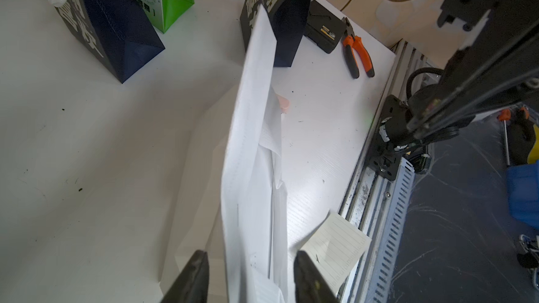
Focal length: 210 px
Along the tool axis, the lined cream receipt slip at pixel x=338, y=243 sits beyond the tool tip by 7.3 inches.
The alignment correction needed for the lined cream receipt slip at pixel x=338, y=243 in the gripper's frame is 6.0 inches right and 8.5 inches down.
